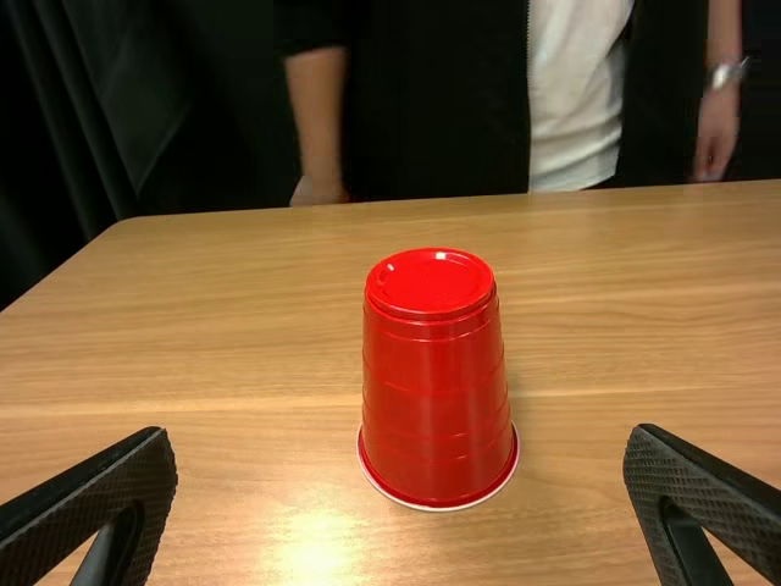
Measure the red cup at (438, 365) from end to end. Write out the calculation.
Physical size ~ 13.6 cm
Edge pixels: (438, 248), (438, 509)
Size in the image = 509 - 248 = 261 px
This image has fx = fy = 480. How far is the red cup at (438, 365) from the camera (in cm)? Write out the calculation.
Depth = focal length * physical size / size in the image = 480 * 13.6 / 261 = 25.0 cm
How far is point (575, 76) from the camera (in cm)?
57.1
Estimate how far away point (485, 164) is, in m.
0.626
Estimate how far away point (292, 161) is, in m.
0.662
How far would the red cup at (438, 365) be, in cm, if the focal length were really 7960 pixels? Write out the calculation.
Depth = focal length * physical size / size in the image = 7960 * 13.6 / 261 = 414.8 cm
